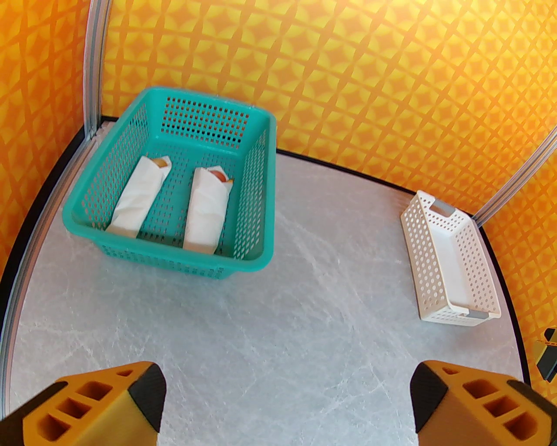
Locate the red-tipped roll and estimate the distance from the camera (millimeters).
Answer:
(206, 209), 438 millimeters

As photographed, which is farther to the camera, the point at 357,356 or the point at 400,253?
the point at 400,253

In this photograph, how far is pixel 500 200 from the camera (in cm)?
76.3

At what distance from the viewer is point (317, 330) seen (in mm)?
415

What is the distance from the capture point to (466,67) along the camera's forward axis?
0.461m

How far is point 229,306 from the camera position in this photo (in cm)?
39.1

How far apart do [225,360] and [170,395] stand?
3.44 inches

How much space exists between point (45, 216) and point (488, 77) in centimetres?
95.8

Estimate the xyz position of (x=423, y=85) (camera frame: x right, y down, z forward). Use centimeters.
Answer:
(31.3, -32.0, 51.6)

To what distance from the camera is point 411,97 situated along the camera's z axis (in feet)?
1.782

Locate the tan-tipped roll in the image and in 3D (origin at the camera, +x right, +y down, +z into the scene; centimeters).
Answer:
(137, 196), at (-22.1, -5.5, 40.9)

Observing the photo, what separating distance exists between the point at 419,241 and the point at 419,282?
0.284 ft

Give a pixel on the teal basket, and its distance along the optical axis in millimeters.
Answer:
(204, 124), 529 millimeters

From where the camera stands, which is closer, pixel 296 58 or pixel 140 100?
pixel 140 100

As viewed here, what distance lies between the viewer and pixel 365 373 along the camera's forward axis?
1.295ft

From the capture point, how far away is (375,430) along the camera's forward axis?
33.9 centimetres

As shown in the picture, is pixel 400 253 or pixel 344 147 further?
pixel 344 147

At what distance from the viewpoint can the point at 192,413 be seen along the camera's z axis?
0.287 m

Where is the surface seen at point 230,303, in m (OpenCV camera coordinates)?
(-0.069, 0.099, 0.395)

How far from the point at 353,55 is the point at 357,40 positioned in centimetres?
3.6
